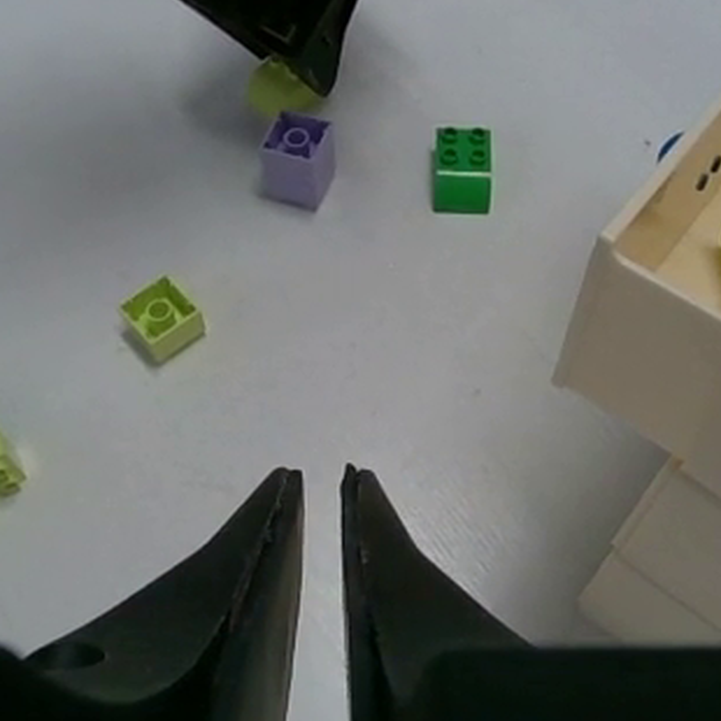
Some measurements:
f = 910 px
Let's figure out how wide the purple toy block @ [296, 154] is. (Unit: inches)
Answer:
1.7
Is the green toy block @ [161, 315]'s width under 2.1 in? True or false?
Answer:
true
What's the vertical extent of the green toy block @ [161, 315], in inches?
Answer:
0.8
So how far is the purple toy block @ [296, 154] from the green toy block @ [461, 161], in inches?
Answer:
3.7
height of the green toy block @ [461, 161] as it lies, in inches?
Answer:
0.9
